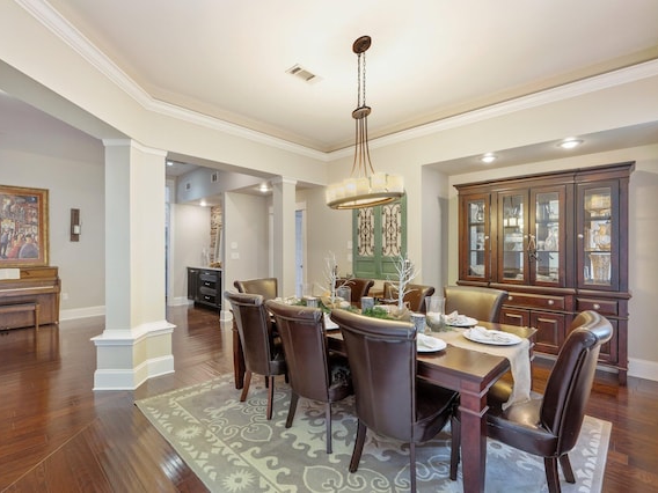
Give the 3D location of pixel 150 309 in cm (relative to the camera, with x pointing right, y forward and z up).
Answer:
(-185, 342, -65)

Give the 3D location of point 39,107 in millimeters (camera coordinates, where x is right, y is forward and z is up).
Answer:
(-2179, 2475, 1052)

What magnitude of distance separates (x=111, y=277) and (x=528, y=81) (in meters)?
4.40

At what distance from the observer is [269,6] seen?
2.25 meters

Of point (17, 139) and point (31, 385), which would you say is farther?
point (17, 139)

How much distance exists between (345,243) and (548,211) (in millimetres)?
2654

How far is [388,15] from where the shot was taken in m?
2.34

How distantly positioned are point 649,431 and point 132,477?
11.3 feet

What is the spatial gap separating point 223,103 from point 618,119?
3812 mm

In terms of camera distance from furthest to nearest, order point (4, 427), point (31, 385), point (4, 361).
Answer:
point (4, 361)
point (31, 385)
point (4, 427)

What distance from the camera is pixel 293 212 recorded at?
4927mm

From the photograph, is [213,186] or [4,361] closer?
[4,361]

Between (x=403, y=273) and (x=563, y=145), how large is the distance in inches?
95.7

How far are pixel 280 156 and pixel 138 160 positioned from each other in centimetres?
194

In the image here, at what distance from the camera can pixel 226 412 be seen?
2661mm

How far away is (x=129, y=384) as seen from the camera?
10.1 ft

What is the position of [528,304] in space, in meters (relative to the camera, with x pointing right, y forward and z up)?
(2.20, 3.73, -0.64)

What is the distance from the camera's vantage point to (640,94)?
291 cm

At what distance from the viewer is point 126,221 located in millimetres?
3139

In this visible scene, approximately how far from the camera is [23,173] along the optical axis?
5.44 m

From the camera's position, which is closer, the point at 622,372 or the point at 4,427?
the point at 4,427

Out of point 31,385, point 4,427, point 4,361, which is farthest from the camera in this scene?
point 4,361

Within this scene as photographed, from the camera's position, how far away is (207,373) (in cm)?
350
